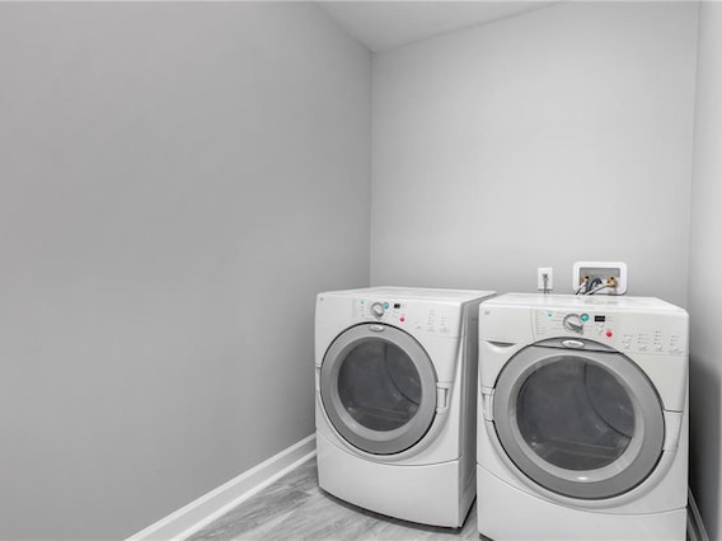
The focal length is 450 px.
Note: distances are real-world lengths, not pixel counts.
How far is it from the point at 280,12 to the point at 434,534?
2.33 metres

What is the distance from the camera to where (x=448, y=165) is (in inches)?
105

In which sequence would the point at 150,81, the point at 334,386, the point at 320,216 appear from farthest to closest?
1. the point at 320,216
2. the point at 334,386
3. the point at 150,81

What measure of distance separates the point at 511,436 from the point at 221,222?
1.34m

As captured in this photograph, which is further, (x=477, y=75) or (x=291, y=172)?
(x=477, y=75)

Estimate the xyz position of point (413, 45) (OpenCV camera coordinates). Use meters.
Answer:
(0.32, -1.39, 2.76)

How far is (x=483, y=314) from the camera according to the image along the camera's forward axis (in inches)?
63.6

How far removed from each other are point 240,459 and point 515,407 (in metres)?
1.15

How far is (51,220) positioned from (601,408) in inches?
71.0

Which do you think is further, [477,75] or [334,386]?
[477,75]

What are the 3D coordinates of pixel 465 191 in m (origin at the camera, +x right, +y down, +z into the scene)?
(0.61, -0.46, 2.60)

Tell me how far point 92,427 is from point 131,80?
3.65 feet

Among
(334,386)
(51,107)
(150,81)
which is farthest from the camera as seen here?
(334,386)

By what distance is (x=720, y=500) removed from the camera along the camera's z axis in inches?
56.0

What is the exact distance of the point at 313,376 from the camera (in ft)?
7.73

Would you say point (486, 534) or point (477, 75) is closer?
point (486, 534)

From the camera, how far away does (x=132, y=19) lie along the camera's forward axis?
1.44 meters

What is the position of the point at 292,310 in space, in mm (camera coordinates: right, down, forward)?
(-338, 198, 2197)

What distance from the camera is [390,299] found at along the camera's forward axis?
5.78 ft

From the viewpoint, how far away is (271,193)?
6.71ft

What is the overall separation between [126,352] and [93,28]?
1009 mm

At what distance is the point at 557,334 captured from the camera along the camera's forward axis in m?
1.48

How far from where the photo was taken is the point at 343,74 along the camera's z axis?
2.60 meters
